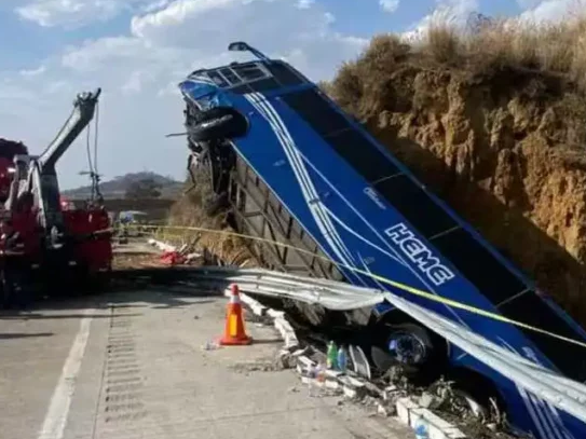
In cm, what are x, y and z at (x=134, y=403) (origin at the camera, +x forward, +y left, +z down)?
(662, 139, 162)

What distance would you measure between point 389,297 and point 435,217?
223 centimetres

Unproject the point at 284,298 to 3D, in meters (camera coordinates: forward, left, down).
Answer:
(11.84, 0.14, 1.24)

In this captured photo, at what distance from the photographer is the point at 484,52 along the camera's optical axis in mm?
13446

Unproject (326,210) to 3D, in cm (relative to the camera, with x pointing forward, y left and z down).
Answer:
(1057, -47, -12)

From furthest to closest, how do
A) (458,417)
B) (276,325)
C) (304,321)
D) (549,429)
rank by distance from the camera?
(304,321)
(276,325)
(549,429)
(458,417)

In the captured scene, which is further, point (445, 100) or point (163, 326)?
point (445, 100)

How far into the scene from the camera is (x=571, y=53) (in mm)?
13338

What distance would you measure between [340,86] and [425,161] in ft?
9.05

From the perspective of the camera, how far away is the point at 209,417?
6.17m

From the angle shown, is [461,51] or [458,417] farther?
[461,51]

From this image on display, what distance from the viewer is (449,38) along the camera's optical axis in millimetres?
14124

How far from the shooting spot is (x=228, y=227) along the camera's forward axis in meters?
14.1

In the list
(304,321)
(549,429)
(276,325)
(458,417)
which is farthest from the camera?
(304,321)

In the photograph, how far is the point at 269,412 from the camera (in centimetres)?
624

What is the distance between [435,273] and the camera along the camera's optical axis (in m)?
9.53

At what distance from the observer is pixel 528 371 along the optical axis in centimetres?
568

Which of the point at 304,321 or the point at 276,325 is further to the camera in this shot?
the point at 304,321

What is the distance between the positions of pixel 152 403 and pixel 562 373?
4.70 meters

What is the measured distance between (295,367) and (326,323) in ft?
11.9

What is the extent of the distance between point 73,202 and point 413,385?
9.26 metres

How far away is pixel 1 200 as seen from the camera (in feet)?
51.7

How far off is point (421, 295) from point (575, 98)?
17.7ft
